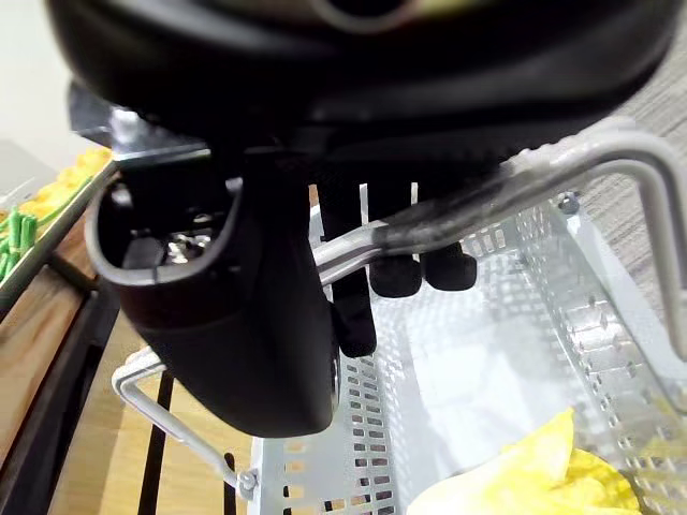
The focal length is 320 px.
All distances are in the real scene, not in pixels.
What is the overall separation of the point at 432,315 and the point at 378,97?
38.3 centimetres

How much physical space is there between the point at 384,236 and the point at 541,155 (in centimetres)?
4.1

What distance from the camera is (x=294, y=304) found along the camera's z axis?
70mm

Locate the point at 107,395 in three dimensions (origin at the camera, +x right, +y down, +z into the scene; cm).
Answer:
(-24.4, 13.4, 32.7)

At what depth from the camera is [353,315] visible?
11.7 centimetres

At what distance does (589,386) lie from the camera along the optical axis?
268mm

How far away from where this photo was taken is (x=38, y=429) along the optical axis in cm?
24.9

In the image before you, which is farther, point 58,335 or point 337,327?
point 58,335

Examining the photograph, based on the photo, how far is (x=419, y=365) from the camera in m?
0.389

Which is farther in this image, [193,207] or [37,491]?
[37,491]

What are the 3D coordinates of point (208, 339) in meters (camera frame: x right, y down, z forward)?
(-0.027, 0.015, 0.061)

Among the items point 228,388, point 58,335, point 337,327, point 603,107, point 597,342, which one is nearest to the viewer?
point 603,107

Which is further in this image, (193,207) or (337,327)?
(337,327)

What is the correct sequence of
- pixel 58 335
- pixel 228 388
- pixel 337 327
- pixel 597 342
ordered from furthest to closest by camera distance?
pixel 58 335 > pixel 597 342 > pixel 337 327 > pixel 228 388

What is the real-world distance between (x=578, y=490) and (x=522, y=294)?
0.577ft

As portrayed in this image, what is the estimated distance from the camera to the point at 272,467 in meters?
0.225

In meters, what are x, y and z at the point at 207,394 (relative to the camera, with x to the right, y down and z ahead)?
(-0.032, 0.030, 0.074)

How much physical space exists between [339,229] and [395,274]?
0.025 metres

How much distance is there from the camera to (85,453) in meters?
0.276

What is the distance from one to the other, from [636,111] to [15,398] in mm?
1297

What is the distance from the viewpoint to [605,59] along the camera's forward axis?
45 mm

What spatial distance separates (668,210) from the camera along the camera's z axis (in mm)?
79

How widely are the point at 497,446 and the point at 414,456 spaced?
0.083 meters
